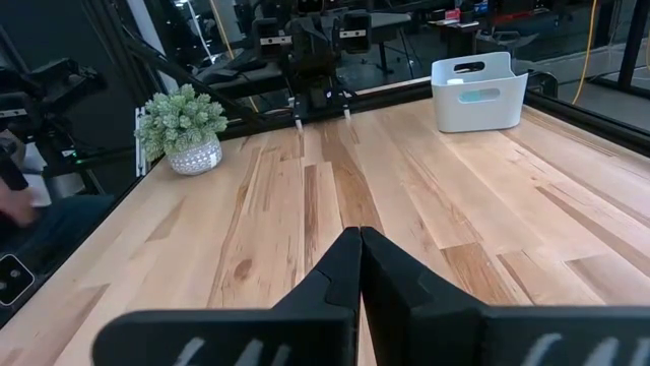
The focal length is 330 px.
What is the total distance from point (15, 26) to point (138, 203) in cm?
102.0

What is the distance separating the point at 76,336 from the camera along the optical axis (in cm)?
30.4

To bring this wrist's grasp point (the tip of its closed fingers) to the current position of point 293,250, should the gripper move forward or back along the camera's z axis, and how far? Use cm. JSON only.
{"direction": "forward", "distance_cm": 24.9}

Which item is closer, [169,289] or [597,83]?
[169,289]

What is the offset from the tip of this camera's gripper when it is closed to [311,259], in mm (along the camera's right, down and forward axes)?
(-32, 60, 230)

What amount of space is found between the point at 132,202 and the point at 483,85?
58.2 centimetres

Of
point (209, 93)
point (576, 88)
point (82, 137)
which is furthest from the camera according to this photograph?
point (576, 88)

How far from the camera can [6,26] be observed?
40.99 inches

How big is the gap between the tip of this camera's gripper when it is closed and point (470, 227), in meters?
0.264

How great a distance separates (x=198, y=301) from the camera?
1.037 feet

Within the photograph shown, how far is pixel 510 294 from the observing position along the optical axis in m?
0.261

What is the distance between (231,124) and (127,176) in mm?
283

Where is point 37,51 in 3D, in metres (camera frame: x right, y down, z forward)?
(-0.963, -0.431, 1.064)

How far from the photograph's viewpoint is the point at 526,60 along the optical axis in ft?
10.674

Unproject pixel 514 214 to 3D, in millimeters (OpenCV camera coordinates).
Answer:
(190, 32, 343)

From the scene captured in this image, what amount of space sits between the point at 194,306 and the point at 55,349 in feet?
0.411

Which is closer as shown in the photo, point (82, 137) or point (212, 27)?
point (82, 137)

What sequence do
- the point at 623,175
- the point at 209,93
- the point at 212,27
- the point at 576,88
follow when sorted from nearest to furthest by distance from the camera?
the point at 623,175
the point at 209,93
the point at 576,88
the point at 212,27

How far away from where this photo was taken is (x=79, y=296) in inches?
13.86

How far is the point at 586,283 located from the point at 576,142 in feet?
0.866

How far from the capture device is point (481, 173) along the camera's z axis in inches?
16.53

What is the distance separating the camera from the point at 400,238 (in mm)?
342

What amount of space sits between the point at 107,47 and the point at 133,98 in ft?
0.331

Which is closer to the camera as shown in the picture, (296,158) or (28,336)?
(28,336)

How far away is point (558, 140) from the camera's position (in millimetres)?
454

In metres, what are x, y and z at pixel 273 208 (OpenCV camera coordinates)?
(-0.078, 0.034, 0.439)

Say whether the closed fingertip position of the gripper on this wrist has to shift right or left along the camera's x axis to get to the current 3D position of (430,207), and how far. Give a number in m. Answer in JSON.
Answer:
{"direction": "right", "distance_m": 0.102}
